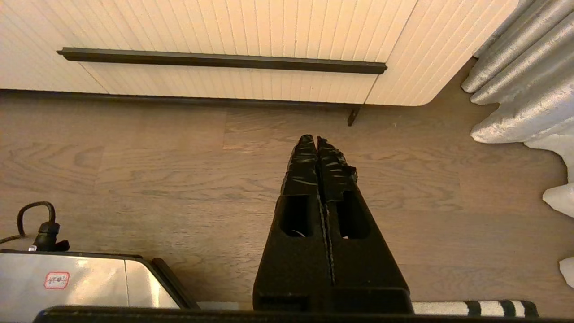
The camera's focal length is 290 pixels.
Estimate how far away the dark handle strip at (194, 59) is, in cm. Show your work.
Actual size: about 60.3 cm
Opposite edges: (58, 53), (386, 68)
Size in the image = sqrt((386 - 58)^2 + (68 - 53)^2) = 328 px
Depth = focal length * actual size / size in the image = 290 * 60.3 / 328 = 53.3 cm
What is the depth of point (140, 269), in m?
0.430
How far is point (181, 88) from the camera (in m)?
0.643
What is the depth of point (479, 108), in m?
0.820
